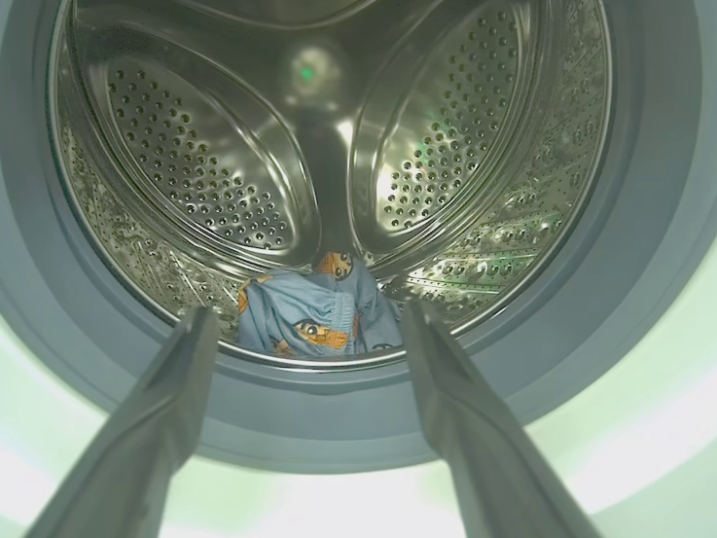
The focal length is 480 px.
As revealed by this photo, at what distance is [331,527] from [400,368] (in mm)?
109

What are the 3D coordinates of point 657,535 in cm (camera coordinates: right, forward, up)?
(20.0, 32.6, -17.9)

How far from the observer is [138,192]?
1.749 ft

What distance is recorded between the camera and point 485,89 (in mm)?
530

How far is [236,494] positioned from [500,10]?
1.654 feet

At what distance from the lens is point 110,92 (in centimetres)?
48.3

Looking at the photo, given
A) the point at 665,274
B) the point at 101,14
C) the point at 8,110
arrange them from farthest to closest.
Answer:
the point at 101,14 > the point at 665,274 > the point at 8,110

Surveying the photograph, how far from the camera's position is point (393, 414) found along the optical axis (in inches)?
11.36

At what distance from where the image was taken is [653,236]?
22.8 centimetres

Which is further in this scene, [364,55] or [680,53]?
[364,55]

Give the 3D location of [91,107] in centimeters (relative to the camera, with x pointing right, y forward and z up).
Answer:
(-28.1, 47.7, 17.1)

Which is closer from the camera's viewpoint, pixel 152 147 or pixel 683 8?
pixel 683 8

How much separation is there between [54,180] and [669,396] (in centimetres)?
35.3

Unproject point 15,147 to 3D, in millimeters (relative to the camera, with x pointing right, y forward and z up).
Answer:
(-136, 175, 48)

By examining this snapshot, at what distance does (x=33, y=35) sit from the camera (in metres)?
0.165

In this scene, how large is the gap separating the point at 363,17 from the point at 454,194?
0.223 m

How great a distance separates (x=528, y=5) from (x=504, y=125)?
12.2 cm

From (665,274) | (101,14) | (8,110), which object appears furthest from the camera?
(101,14)

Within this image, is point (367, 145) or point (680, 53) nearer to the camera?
point (680, 53)

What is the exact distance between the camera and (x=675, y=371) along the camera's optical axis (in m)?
0.271

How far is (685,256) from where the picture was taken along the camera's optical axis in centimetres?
22.8

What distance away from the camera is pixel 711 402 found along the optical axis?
0.896 ft

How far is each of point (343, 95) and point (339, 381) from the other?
0.332 metres
